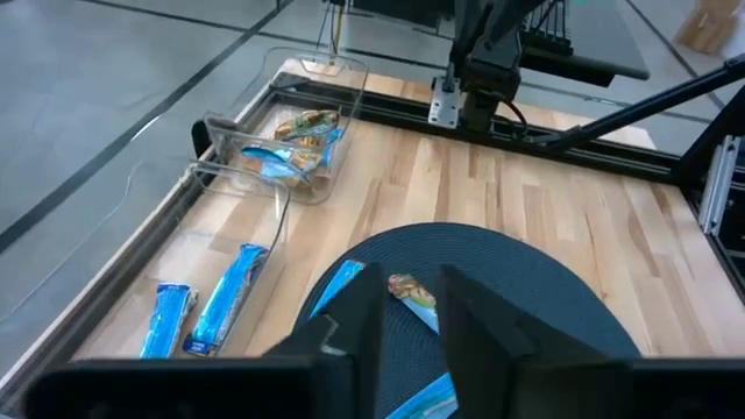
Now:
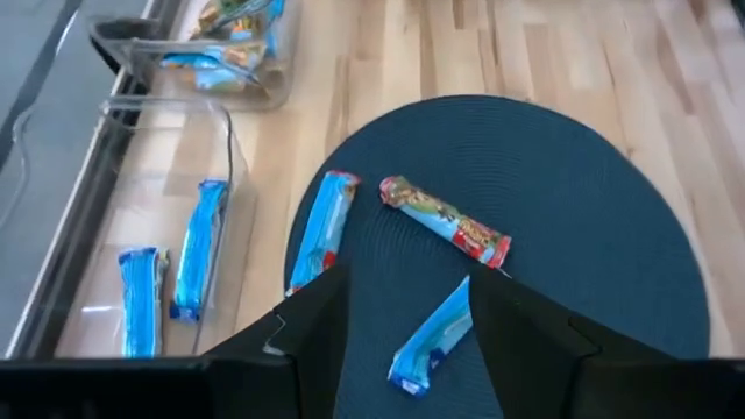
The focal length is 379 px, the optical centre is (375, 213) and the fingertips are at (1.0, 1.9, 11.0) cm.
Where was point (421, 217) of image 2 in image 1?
[419, 309]
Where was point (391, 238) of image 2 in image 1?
[391, 324]
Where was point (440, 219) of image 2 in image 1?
[434, 313]
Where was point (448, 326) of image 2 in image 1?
[429, 407]
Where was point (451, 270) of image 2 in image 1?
[436, 361]
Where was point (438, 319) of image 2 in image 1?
[420, 398]
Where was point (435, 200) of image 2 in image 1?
[433, 297]
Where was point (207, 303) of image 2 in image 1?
[223, 341]
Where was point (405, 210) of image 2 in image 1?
[406, 302]
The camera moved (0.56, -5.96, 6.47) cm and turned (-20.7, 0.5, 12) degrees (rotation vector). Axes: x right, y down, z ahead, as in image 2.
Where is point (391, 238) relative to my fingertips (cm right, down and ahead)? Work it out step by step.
Match in image 1: (391, 324)
Lens distortion: small
Corrected for the turn = (391, 324) rotated by (20.7, -0.5, -12) degrees = (395, 180)
Disparity in y = 180 − 238 = -58 px
Pixels from centre = 180 − 213 = -33 px
Depth = (focal length × move down − pixels from centre × move ahead) ÷ disparity = (379 × (-5.96) − (-33) × 6.47) ÷ (-58) = (-2258.84 − (-213.51)) ÷ (-58) = -2045.33 ÷ (-58) = 35.3 cm
Right of the camera = (x − centre x) × depth ÷ focal length = (391 − 375) × 35.3 ÷ 379 = 1.5 cm
Down from the camera = (y − centre y) × depth ÷ focal length = (238 − 213) × 35.3 ÷ 379 = 2.3 cm
From the fingertips = (right, down, depth) − fingertips = (1.5, 2.3, 35.3) − (1.0, 1.9, 11.0) = (0.5, 0.4, 24.3) cm
Between the fingers? no
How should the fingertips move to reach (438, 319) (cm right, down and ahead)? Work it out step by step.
Match in image 1: (420, 398)
Lens distortion: small
Corrected for the turn = (420, 398) rotated by (20.7, -0.5, -12) degrees = (433, 238)
Disparity in y = 238 − 319 = -81 px
Pixels from centre = 238 − 213 = 25 px
Depth = (focal length × move down − pixels from centre × move ahead) ÷ disparity = (379 × (-5.96) − 25 × 6.47) ÷ (-81) = (-2258.84 − 161.75) ÷ (-81) = -2420.59 ÷ (-81) = 29.9 cm
Right of the camera = (x − centre x) × depth ÷ focal length = (438 − 375) × 29.9 ÷ 379 = 5.0 cm
Down from the camera = (y − centre y) × depth ÷ focal length = (319 − 213) × 29.9 ÷ 379 = 8.4 cm
From the fingertips = (right, down, depth) − fingertips = (5.0, 8.4, 29.9) − (1.0, 1.9, 11.0) = (4.0, 6.5, 18.9) cm
Between the fingers? no
